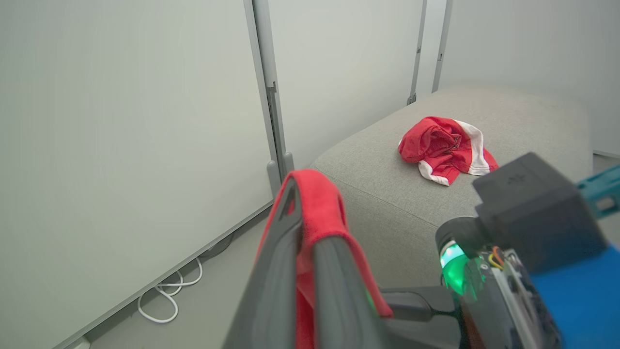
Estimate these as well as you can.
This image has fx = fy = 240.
I'm about to grab the cloth near (442, 143). How wide is it (centimeters)? Just the number.
Answer:
14.8
how far between the fabric near (528, 122) and the cloth near (442, 143)
[centimeters] Just the number.
Answer:
39.6
